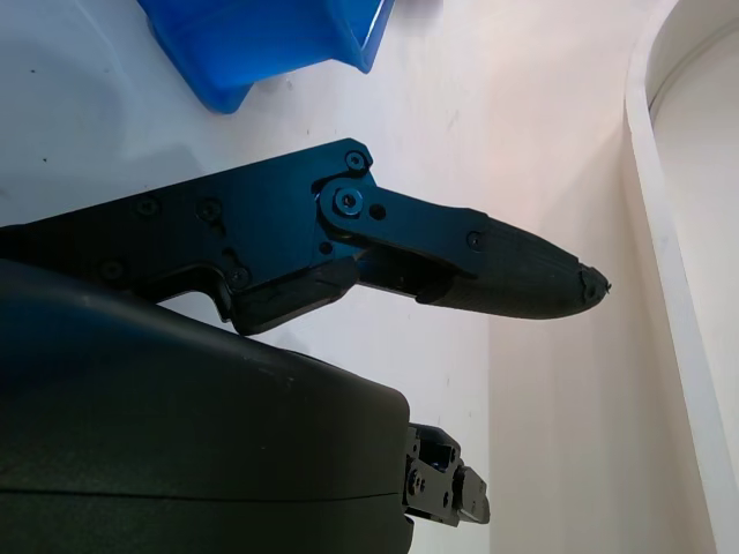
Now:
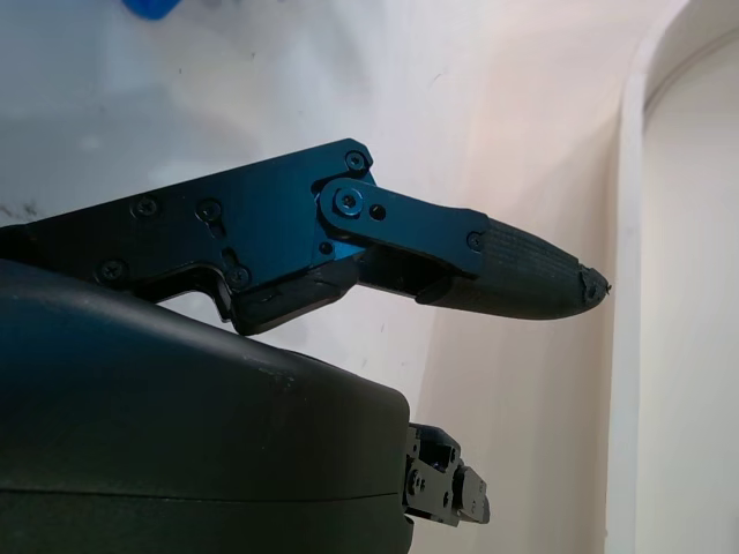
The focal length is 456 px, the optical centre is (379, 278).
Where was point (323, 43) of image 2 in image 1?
[358, 107]
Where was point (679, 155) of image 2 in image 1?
[690, 157]
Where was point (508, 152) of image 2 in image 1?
[520, 180]
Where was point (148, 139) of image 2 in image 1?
hidden
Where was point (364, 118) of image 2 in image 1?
[398, 171]
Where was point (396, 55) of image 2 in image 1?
[414, 107]
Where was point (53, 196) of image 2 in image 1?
hidden
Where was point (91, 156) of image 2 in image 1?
hidden
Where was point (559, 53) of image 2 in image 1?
[551, 79]
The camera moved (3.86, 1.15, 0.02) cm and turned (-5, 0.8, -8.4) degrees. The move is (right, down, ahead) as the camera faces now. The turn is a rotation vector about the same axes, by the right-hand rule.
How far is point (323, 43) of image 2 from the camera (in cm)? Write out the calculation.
Match in image 1: (358, 107)
Lens distortion: small
Without the rotation = (358, 107) rotated by (5, -0.8, 8.4) degrees = (380, 58)
Parallax in x = 380 - 323 = 57 px
Pixels from centre = 380 - 379 = 1 px
Depth = (focal length * move right - pixels from centre * move ahead) / parallax = (456 * 3.86 - 1 * 0.02) / 57 = (1760.16 - 0.02) / 57 = 1760.14 / 57 = 30.9 cm
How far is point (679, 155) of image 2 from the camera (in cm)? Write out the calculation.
Match in image 1: (690, 157)
Lens distortion: small
Without the rotation = (690, 157) rotated by (5, -0.8, 8.4) degrees = (705, 162)
Parallax in x = 705 - 679 = 26 px
Pixels from centre = 705 - 379 = 326 px
Depth = (focal length * move right - pixels from centre * move ahead) / parallax = (456 * 3.86 - 326 * 0.02) / 26 = (1760.16 - 6.52) / 26 = 1753.64 / 26 = 67.4 cm
